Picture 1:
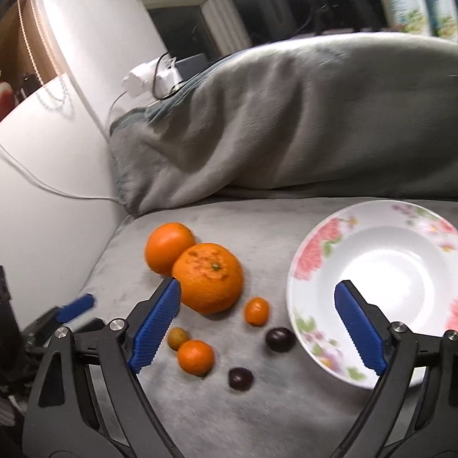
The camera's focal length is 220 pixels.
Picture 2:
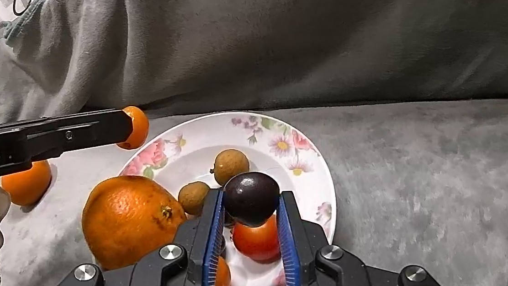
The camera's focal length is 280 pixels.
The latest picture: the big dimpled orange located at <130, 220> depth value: 14 centimeters
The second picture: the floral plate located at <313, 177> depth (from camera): 18 centimeters
